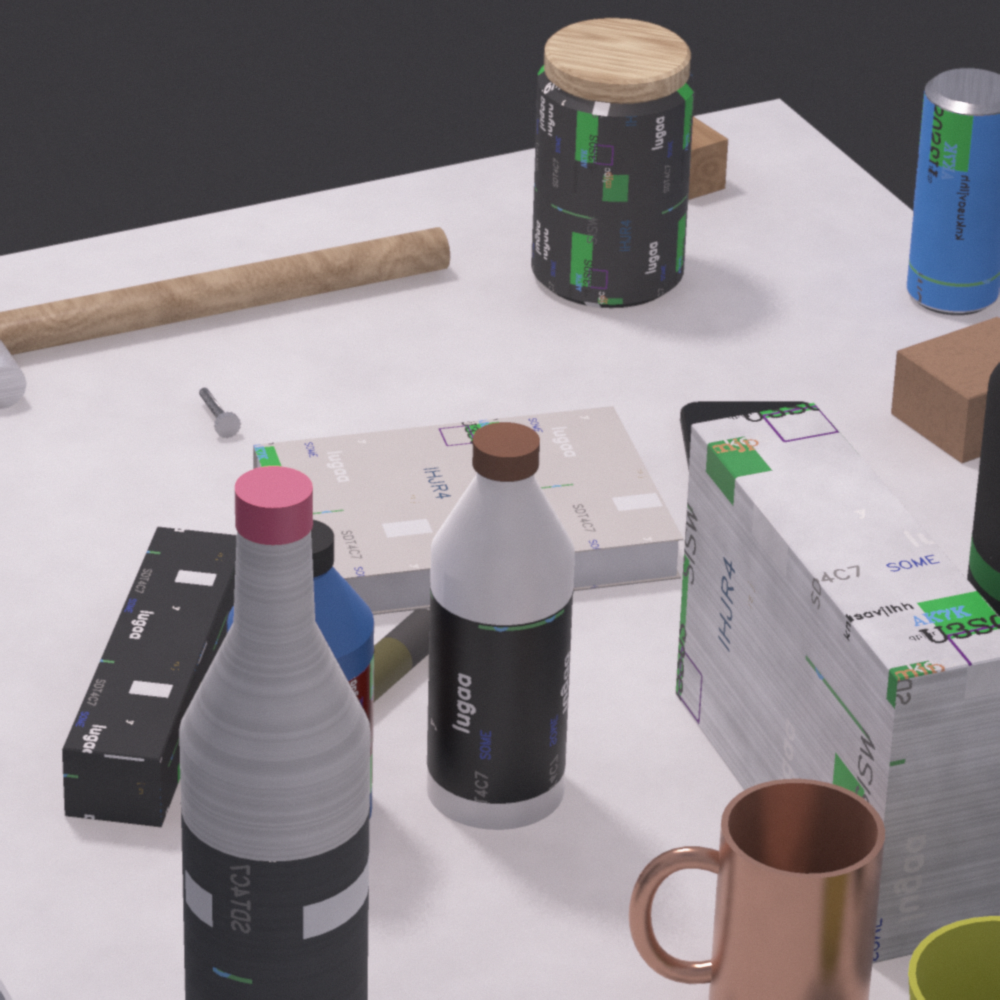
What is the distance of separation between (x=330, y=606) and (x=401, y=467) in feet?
0.974

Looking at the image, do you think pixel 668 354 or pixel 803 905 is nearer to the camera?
pixel 803 905

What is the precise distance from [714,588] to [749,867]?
0.236 m

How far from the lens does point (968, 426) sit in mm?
2093

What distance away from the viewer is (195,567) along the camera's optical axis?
1.929m

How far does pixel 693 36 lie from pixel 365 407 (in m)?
2.583

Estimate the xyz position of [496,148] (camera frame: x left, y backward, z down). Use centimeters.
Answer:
(0.4, -439.8, -39.3)

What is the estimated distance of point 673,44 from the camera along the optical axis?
7.214 feet

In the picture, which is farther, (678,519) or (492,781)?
(678,519)

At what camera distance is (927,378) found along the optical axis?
2.108 meters

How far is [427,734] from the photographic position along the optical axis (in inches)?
71.97

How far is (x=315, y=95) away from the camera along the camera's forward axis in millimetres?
4497

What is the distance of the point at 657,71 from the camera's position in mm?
2170

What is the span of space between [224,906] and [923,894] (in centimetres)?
33.9

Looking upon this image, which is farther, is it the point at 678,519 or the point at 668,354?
the point at 668,354

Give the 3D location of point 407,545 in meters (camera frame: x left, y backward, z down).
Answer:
(0.047, -1.979, 0.023)

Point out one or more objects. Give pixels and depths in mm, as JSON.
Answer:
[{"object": "bolt", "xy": [223, 418], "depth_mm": 2100}, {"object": "box", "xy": [149, 680], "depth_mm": 1847}]

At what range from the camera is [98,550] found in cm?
201.2
